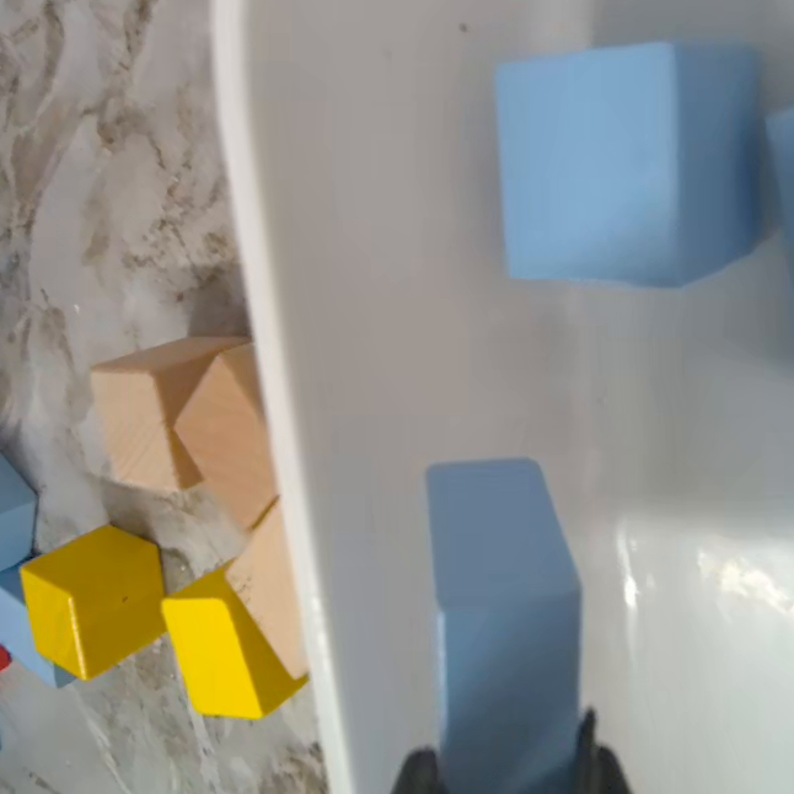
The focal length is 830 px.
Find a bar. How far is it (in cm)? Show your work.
Location: (495, 585)
Edges: (438, 764), (576, 759)
Size in the image = sqrt((576 - 438)^2 + (764 - 759)^2) = 138 px
Actual size: about 1.4 cm
Distance = focal length * actual size / size in the image = 830 * 1.4 / 138 = 8.4 cm
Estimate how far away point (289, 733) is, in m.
0.25
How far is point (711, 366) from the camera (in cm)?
14.1
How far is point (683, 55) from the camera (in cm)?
10.6
